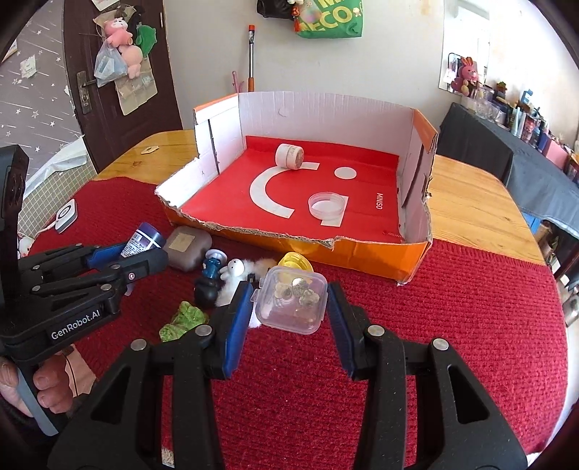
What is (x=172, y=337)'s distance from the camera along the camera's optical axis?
131 mm

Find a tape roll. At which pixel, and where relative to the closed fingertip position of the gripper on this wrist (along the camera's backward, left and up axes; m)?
(290, 156), offset (-0.169, -0.002, 0.139)

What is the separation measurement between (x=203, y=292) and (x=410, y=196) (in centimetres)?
24.2

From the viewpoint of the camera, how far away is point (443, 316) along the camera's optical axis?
0.497 ft

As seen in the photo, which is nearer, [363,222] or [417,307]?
[417,307]

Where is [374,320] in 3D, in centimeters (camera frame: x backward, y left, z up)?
(-16.0, -7.0, -7.2)

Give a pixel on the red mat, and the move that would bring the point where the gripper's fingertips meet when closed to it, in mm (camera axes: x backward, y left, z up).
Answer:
(434,325), offset (-18, -124, -45)

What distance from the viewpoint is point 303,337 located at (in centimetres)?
15.5

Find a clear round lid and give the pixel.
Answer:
(326, 206)

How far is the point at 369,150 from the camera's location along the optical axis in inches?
11.98

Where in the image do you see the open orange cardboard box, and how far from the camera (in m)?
[362,253], 0.157 m

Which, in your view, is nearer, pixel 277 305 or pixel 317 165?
pixel 277 305

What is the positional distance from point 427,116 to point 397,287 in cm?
125.1

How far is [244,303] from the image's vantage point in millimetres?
98

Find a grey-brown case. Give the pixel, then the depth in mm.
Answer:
(186,248), 200 mm

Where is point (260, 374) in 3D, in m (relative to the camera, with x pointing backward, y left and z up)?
(-0.135, 0.020, -0.103)

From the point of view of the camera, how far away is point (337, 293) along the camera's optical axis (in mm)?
100

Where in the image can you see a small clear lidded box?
[291, 304]

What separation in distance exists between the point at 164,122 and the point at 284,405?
5.795ft

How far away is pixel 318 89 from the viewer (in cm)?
107.7

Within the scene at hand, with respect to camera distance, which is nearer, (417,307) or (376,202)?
(417,307)

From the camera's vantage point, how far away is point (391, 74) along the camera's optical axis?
87.6 cm

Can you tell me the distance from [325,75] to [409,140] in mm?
1036
